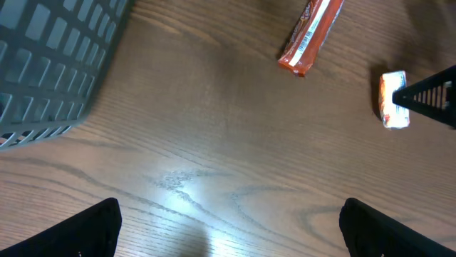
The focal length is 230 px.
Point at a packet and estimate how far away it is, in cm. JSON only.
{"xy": [320, 13], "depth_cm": 32.3}
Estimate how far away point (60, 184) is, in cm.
33.9
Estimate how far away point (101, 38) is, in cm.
27.0
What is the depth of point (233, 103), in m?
0.35
